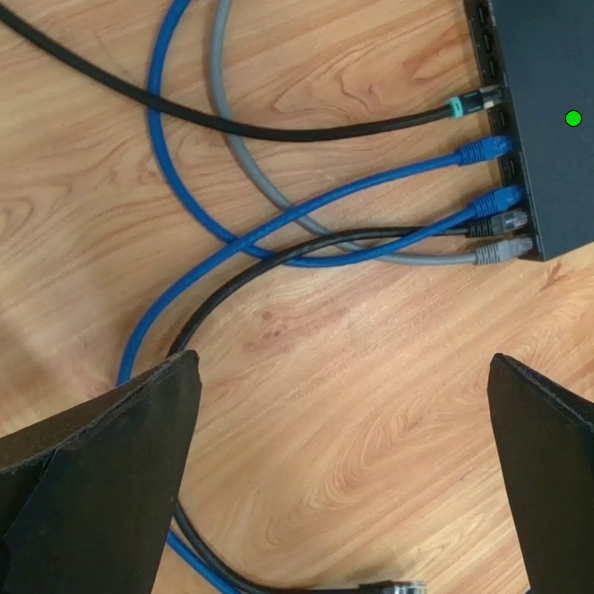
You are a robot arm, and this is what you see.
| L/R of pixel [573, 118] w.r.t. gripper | right |
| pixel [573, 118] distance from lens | 31.5 cm |
